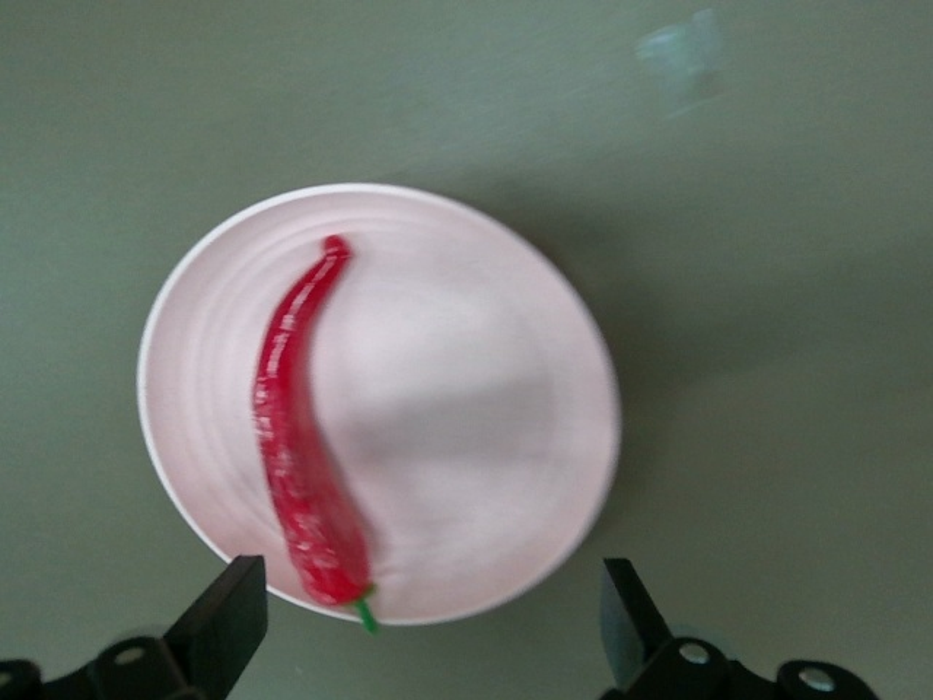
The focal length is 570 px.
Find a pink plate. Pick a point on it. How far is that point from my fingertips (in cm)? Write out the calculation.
Where the fingertips would meet: at (435, 570), depth ≈ 16.4 cm
Pink plate: at (480, 423), depth ≈ 24.8 cm
Ahead = object depth − fingertip depth = 24.8 − 16.4 = 8.4 cm
Right of the fingertips ≈ 1.4 cm
Down from the fingertips ≈ -3.3 cm
Straight-line distance = √(ahead² + right² + down²) = √(8.4² + 1.4² + (-3.3)²) = 9.1 cm
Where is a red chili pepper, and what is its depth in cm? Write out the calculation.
Pixel: (299, 436)
Opposite edges: (298, 280), (319, 603)
Apparent span = √((319 − 298)² + (603 − 280)²) = 324 px
Physical span ≈ 13.9 cm
Distance = focal length × physical span ÷ apparent span = 570 × 13.9 ÷ 324 = 24.5 cm
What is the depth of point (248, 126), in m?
0.220
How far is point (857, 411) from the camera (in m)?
0.239
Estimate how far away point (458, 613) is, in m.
0.259
